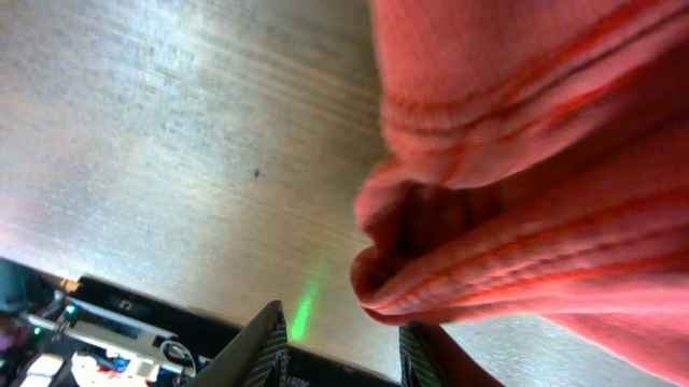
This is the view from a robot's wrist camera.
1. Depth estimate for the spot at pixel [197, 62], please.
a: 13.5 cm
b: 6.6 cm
b
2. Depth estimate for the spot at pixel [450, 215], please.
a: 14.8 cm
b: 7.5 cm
b
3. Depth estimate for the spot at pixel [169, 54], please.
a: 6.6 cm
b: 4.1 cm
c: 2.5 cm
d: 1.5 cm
a
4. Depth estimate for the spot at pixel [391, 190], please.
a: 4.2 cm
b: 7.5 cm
b
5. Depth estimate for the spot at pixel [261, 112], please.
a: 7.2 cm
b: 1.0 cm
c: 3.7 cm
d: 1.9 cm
a
